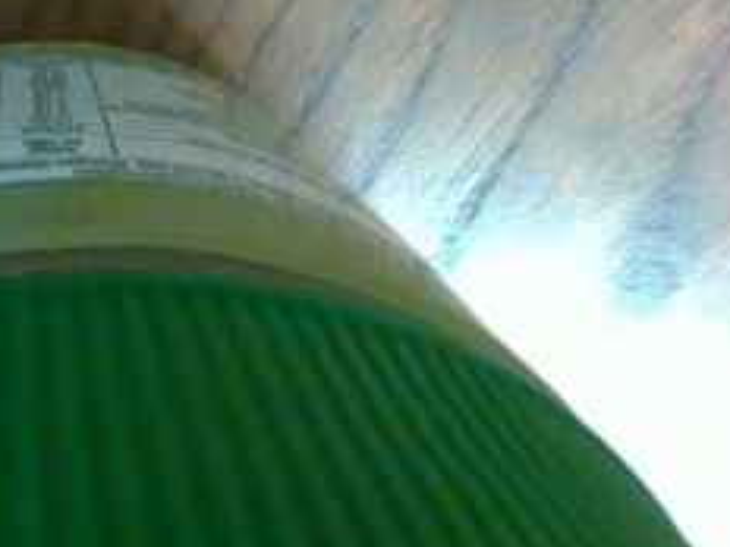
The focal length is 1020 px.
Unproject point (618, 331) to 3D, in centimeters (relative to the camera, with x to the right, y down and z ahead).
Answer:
(2.9, 0.7, 13.5)

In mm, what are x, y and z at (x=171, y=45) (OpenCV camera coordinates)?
(-20, -24, 107)

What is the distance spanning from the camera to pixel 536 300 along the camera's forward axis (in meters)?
0.130

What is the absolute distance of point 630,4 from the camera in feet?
0.396

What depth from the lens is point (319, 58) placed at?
0.112 meters

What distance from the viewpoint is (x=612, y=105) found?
0.408ft

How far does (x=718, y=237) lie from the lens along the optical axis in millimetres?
134

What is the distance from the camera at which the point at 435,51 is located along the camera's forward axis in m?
0.116

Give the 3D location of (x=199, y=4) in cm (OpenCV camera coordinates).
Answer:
(-1.7, -2.8, 10.6)

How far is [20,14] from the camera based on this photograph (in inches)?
3.96

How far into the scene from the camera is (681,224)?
13.2 cm

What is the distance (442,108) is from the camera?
0.388ft
